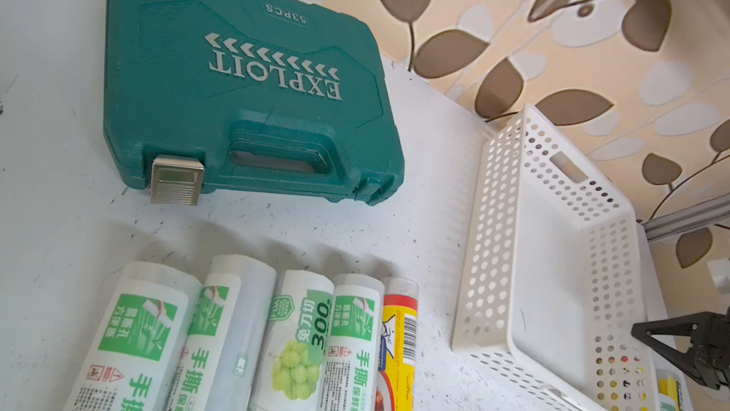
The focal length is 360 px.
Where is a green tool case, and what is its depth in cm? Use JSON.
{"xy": [243, 76], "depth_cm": 29.0}
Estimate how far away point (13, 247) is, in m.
0.22
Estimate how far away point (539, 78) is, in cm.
53.2
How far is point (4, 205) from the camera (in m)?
0.23
